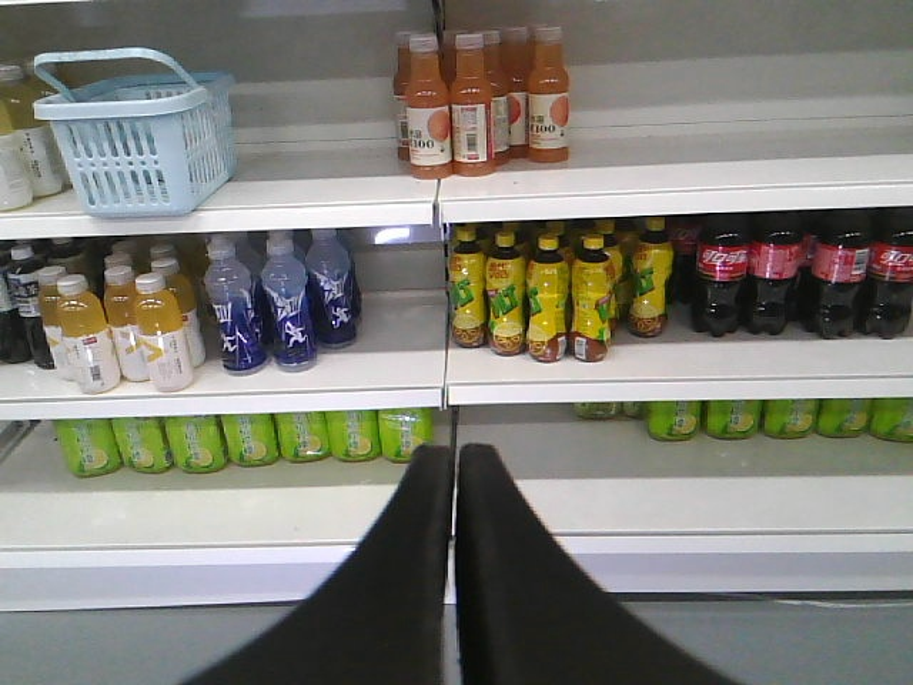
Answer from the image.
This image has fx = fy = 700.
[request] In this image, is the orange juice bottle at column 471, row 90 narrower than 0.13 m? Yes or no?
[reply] Yes.
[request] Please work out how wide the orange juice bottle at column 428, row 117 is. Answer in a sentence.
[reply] To grasp the orange juice bottle at column 428, row 117, the gripper must open about 0.060 m.
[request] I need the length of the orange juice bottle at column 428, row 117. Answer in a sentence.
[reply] The object referred to as the orange juice bottle at column 428, row 117 is roughly 0.199 m long.
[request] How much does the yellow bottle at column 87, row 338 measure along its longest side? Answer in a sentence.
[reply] In the real world, the longest dimension of the yellow bottle at column 87, row 338 is about 0.184 m.
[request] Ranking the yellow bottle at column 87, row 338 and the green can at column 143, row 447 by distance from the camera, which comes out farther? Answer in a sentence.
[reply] In terms of distance to the camera, between the yellow bottle at column 87, row 338 and the green can at column 143, row 447 the larger belongs to the green can.
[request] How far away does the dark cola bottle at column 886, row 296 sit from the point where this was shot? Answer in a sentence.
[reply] Looking through the camera, the dark cola bottle at column 886, row 296 is about 1.116 m away.
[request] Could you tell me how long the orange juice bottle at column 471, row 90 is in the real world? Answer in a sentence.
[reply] The overall length of the orange juice bottle at column 471, row 90 works out to 0.197 m.
